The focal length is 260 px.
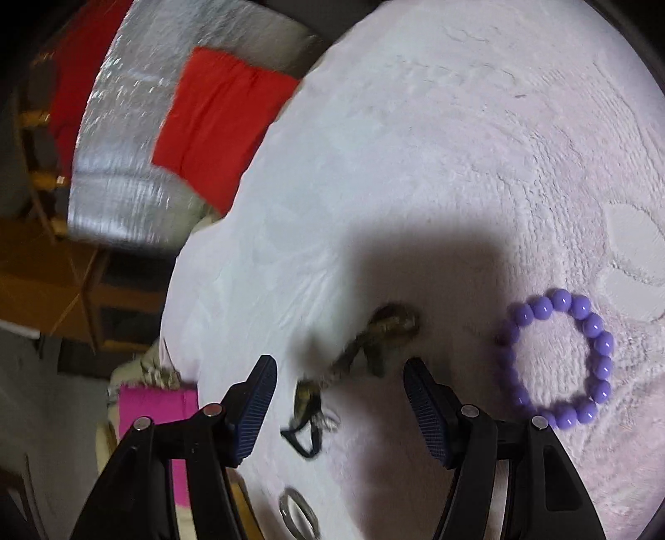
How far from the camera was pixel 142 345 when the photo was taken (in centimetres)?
94.7

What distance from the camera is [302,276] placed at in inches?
8.05

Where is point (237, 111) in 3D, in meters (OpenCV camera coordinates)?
(-0.239, -0.435, 0.466)

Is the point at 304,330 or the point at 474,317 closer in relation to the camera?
the point at 474,317

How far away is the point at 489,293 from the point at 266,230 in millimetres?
249

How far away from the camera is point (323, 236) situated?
0.628 ft

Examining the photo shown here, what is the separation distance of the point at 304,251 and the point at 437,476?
0.611 ft

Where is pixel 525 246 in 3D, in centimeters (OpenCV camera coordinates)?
(8.1, -2.0, 8.7)

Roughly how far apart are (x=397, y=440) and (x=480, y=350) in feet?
0.21

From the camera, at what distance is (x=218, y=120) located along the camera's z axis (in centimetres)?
48.0

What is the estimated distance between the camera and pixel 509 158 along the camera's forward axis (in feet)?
0.30

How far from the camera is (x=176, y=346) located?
0.60m

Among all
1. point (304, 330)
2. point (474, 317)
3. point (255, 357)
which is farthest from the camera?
point (255, 357)

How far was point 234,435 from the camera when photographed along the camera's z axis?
0.07m

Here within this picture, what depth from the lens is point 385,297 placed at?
14.0cm

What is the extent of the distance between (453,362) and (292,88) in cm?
62.7

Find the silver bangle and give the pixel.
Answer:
(297,513)

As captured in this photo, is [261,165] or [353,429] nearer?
[353,429]
